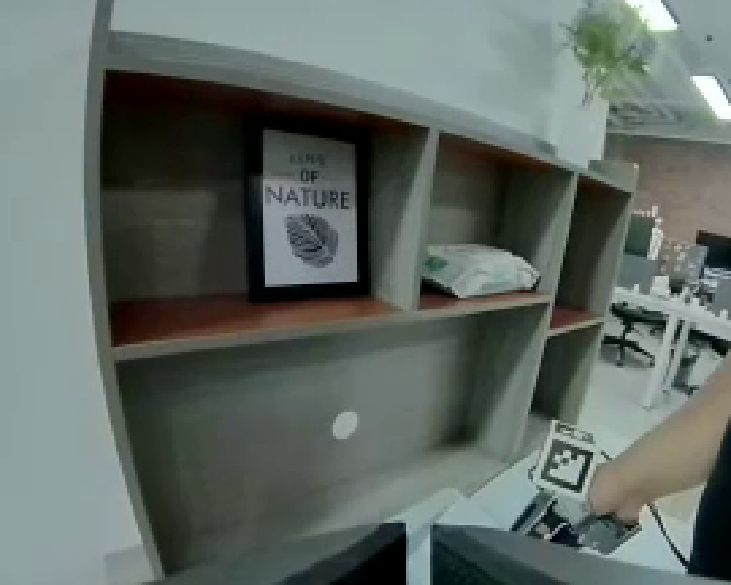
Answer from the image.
I'd like the distance from the camera to the spot at 90,174. No need to be exact. Tell me briefly. Answer: Estimated at 26 cm.
I'd like the distance from the camera to the spot at 404,269. No need to be exact. Tell me briefly. Answer: Estimated at 47 cm.
I'd like the distance from the camera to the spot at 464,505. No need to be exact. Tell me briefly. Answer: Estimated at 59 cm.
I'd like the distance from the camera to the spot at 282,20. No need to be exact. Tell me briefly. Answer: Estimated at 42 cm.
I'd like the distance from the camera to the spot at 242,421. No need to be exact. Tell me briefly. Answer: Estimated at 52 cm.
